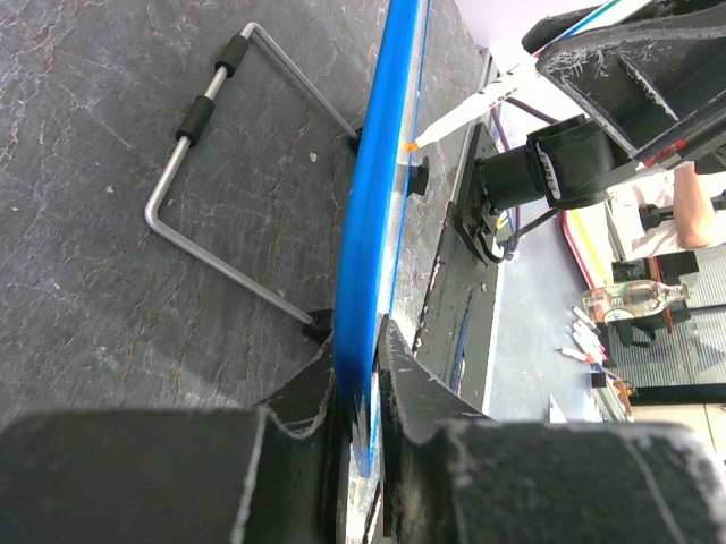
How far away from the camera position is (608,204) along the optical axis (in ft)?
4.55

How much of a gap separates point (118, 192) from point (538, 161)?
397mm

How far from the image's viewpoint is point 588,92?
203 millimetres

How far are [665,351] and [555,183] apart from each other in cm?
266.6

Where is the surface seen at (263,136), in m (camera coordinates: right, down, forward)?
(-0.061, -0.079, 0.256)

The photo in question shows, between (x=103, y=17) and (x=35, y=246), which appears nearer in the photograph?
(x=35, y=246)

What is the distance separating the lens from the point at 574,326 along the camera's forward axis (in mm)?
766

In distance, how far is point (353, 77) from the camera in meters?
0.35

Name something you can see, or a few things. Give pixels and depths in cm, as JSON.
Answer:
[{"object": "whiteboard", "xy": [380, 227], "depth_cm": 6.5}]

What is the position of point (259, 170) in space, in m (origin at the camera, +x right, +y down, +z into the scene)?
(-0.062, -0.057, 0.247)

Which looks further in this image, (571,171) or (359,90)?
(571,171)

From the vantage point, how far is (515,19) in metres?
0.64

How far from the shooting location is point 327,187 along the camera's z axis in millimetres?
293

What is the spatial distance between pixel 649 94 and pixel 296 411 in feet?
0.71

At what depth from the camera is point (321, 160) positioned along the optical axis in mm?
295

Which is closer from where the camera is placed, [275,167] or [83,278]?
[83,278]

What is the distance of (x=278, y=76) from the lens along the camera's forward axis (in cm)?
27.6

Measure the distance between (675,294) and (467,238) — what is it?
0.54m
